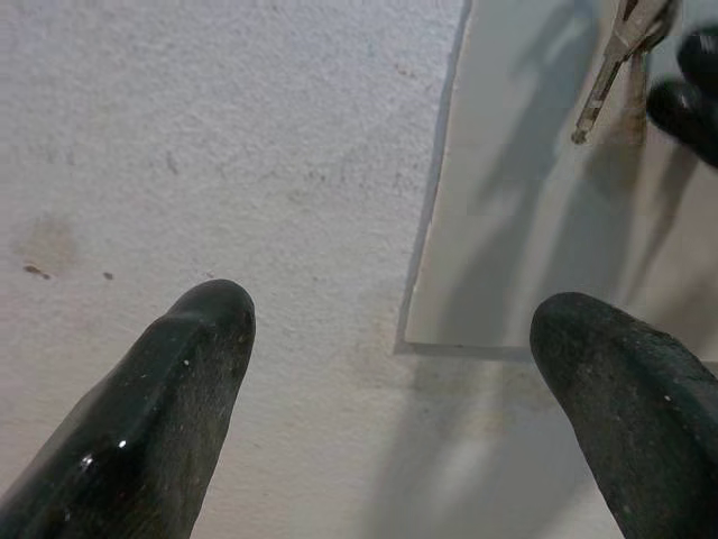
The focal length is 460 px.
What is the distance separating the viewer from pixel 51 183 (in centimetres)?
17.0

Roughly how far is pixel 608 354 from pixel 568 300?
2.2 cm

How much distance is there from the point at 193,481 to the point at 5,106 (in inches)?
6.28

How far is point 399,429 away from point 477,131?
149 millimetres

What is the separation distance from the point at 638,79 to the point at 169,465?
197 millimetres

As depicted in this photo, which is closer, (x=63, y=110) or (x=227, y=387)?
(x=227, y=387)

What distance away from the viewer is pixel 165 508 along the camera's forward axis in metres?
0.063

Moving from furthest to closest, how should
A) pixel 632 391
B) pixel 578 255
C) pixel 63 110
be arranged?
pixel 578 255
pixel 63 110
pixel 632 391

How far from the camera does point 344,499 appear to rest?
0.250 metres

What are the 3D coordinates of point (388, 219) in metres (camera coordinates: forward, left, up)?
(0.188, -0.010, 0.022)

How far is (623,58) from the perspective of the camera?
0.155m

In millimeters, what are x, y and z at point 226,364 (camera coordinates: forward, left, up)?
(84, 25, -17)

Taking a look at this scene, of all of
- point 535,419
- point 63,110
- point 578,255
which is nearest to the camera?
point 63,110

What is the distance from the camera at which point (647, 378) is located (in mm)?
68

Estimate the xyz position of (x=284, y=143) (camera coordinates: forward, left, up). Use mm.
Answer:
(172, 30, 49)

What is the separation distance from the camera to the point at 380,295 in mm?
202

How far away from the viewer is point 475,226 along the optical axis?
0.191m

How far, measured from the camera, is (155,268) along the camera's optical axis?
0.615 ft

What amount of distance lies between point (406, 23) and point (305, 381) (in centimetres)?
15.7

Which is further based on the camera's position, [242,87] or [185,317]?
[242,87]

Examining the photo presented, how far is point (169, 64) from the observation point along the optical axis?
0.516 feet

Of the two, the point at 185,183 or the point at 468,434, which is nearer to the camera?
the point at 185,183

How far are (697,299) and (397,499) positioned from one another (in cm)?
18.3
